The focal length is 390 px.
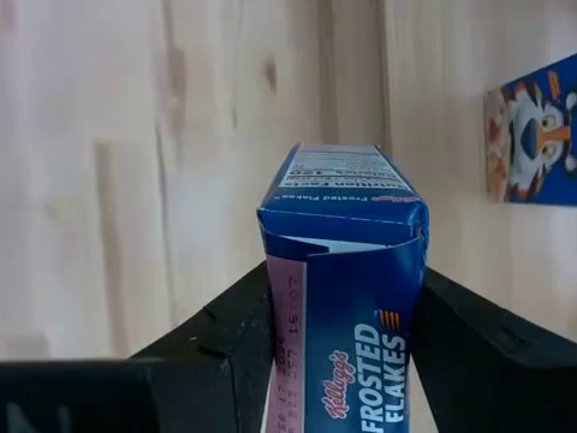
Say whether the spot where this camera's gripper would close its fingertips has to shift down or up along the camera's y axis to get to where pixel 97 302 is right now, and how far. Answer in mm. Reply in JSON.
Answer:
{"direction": "down", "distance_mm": 44}

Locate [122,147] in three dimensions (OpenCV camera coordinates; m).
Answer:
(-0.117, -0.049, 0.283)

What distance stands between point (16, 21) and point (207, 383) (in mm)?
324

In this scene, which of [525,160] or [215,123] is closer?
[525,160]

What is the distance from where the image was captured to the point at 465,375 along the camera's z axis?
0.070 metres

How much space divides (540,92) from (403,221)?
168mm

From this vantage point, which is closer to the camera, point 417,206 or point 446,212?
point 417,206

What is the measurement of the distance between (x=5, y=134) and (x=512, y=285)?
36.3 centimetres

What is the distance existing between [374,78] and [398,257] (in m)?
0.239

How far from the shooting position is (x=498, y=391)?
0.196 ft

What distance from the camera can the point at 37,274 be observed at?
0.285m

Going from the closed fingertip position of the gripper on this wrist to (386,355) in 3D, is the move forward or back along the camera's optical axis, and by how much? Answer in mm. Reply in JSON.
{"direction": "back", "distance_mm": 23}

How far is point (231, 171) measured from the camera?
0.288 m

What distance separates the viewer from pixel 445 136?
24.8 centimetres

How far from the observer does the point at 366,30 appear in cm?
28.6

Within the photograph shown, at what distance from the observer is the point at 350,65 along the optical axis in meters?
0.287

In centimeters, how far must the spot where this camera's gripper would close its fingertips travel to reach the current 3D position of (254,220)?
18.7

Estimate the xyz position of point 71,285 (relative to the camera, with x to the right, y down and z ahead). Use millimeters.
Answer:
(-154, 49, 287)

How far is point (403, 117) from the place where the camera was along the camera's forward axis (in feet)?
0.809

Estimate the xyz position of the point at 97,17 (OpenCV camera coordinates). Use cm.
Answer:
(-13.2, -13.8, 27.7)

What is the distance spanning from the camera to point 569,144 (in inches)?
7.00

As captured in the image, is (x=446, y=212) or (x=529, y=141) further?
(x=446, y=212)

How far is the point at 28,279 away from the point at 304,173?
0.258 meters

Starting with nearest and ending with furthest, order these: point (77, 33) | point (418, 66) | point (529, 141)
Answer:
1. point (529, 141)
2. point (418, 66)
3. point (77, 33)

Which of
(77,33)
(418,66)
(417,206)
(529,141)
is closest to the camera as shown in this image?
(417,206)

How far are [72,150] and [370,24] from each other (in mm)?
233

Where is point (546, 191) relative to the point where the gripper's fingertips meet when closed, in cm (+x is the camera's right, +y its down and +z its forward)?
(11.7, -3.1, 8.6)
